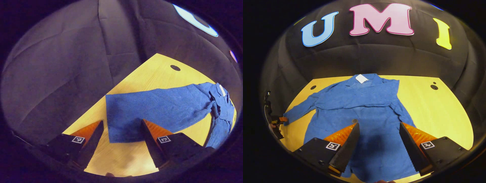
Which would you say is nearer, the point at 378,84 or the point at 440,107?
the point at 440,107

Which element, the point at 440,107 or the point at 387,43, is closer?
the point at 440,107

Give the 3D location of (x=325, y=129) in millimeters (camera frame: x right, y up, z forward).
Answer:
(-165, -166, 266)

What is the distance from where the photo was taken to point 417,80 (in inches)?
17.52

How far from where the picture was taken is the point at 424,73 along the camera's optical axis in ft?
1.481

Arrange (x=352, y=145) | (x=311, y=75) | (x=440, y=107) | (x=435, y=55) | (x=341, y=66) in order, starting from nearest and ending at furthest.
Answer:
(x=352, y=145) → (x=440, y=107) → (x=435, y=55) → (x=341, y=66) → (x=311, y=75)

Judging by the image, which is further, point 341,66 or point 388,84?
point 341,66

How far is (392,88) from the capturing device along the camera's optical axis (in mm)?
390

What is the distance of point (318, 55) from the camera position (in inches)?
19.04

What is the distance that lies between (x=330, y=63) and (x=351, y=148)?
60.3cm

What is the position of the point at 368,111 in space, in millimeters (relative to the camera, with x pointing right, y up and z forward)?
(15, -91, 316)

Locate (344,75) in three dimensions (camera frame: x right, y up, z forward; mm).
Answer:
(-164, 141, 619)

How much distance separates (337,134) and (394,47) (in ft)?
1.616

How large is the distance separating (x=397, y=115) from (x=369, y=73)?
394mm

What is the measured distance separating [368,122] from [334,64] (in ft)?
1.648

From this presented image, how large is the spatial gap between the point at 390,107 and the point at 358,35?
0.458 metres

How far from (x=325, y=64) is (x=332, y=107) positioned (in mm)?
397

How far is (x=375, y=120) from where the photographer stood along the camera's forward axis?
0.905 feet

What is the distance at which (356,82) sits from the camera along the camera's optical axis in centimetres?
51.9

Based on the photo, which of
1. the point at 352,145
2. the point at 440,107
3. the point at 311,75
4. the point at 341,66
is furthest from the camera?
the point at 311,75

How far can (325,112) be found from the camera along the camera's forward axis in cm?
33.8

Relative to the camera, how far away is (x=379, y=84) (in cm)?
44.0

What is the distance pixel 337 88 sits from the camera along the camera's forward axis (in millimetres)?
495
